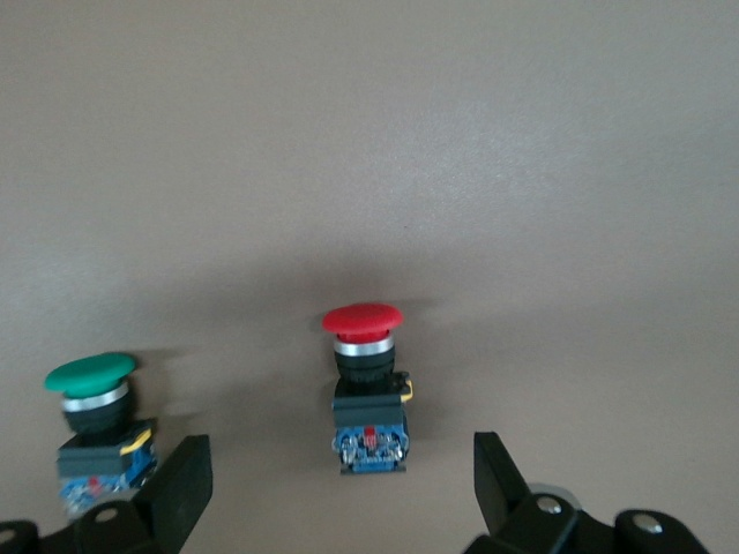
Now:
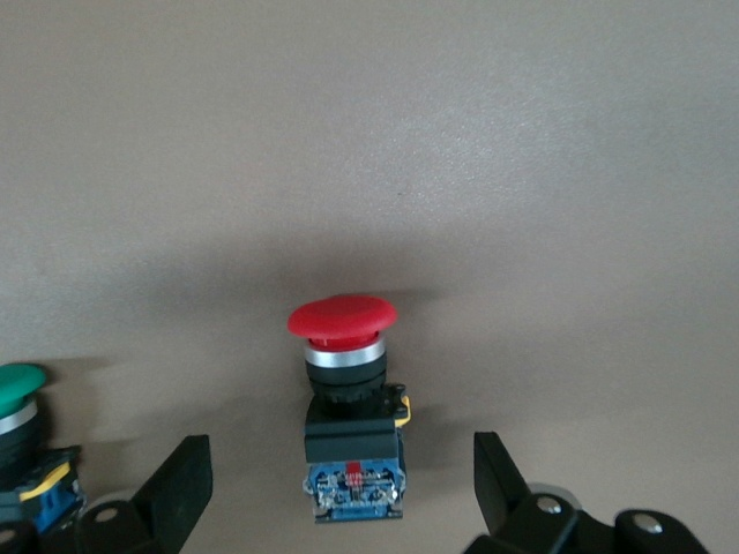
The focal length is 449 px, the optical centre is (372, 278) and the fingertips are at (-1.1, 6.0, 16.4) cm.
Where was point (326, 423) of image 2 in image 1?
[349, 397]
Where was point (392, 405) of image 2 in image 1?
[398, 386]
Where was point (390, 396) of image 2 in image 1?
[397, 380]
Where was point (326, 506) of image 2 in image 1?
[348, 461]
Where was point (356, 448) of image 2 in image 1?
[371, 417]
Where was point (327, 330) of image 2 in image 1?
[349, 328]
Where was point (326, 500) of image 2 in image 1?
[348, 456]
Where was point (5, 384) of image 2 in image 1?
[105, 369]
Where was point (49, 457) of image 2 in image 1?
[135, 425]
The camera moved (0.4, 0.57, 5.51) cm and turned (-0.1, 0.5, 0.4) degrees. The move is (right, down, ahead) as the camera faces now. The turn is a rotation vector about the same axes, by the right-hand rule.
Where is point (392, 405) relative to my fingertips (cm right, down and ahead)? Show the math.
Match in image 1: (398, 386)
Lens distortion: small
With the camera's turn undone = (398, 386) rotated by (0.1, -0.5, -0.4) degrees = (395, 385)
Disparity in y = 385 - 405 = -20 px
Pixels from centre = 385 - 278 = 107 px
Depth = (focal length * move down - pixels from centre * move ahead) / disparity = (449 * 0.57 - 107 * 5.51) / (-20) = (255.93 - 589.57) / (-20) = -333.64 / (-20) = 16.7 cm
Right of the camera = (x - centre x) * depth / focal length = (392 - 372) * 16.7 / 449 = 0.7 cm
Down from the camera = (y - centre y) * depth / focal length = (405 - 278) * 16.7 / 449 = 4.7 cm
From the fingertips = (right, down, depth) - fingertips = (0.7, 4.7, 16.7) - (-1.1, 6.0, 16.4) = (1.8, -1.3, 0.3) cm
Between the fingers? maybe
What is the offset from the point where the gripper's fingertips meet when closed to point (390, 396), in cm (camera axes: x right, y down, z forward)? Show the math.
Match in image 1: (397, 380)
Lens distortion: small
With the camera's turn undone = (397, 380) rotated by (0.1, -0.5, -0.4) degrees = (394, 379)
Disparity in y = 379 - 396 = -17 px
Pixels from centre = 379 - 278 = 101 px
Depth = (focal length * move down - pixels from centre * move ahead) / disparity = (449 * 0.57 - 101 * 5.51) / (-17) = (255.93 - 556.51) / (-17) = -300.58 / (-17) = 17.7 cm
Right of the camera = (x - centre x) * depth / focal length = (390 - 372) * 17.7 / 449 = 0.7 cm
Down from the camera = (y - centre y) * depth / focal length = (396 - 278) * 17.7 / 449 = 4.7 cm
From the fingertips = (right, down, depth) - fingertips = (0.7, 4.7, 17.7) - (-1.1, 6.0, 16.4) = (1.8, -1.3, 1.3) cm
Between the fingers? maybe
